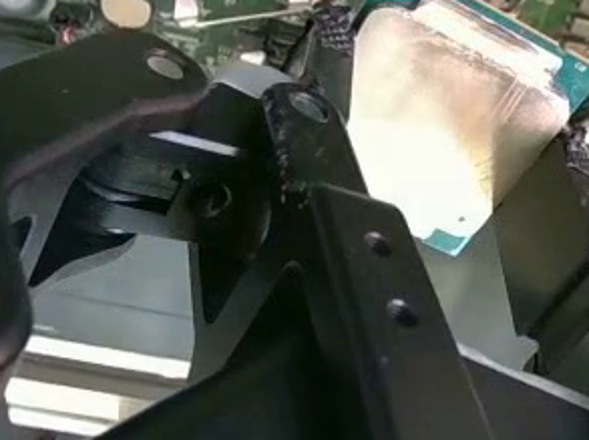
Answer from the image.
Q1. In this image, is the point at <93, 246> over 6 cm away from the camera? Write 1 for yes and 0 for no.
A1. 1

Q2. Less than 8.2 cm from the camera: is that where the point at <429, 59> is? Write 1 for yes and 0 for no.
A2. 0

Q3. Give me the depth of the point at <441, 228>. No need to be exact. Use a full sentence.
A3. The photo places the point at <441, 228> at a depth of 15 cm.

